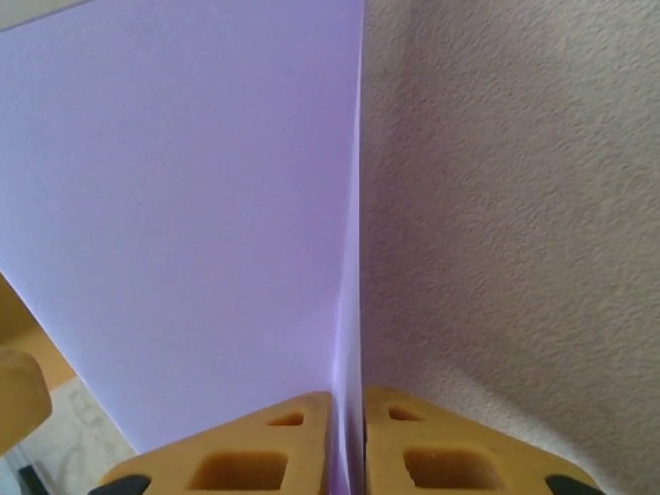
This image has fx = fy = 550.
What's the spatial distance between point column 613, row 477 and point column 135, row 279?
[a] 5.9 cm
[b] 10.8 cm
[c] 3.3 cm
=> b
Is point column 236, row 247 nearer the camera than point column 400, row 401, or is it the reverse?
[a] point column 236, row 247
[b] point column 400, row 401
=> b
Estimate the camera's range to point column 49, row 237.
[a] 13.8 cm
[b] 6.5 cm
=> a
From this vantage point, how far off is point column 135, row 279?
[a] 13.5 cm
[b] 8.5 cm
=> a
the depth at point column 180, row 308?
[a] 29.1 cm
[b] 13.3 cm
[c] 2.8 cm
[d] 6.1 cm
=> b
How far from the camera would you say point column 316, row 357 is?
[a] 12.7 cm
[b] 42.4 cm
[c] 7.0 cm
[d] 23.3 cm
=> a
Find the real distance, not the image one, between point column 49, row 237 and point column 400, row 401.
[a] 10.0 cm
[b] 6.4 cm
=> a
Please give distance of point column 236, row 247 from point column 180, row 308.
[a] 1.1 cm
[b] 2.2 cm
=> b
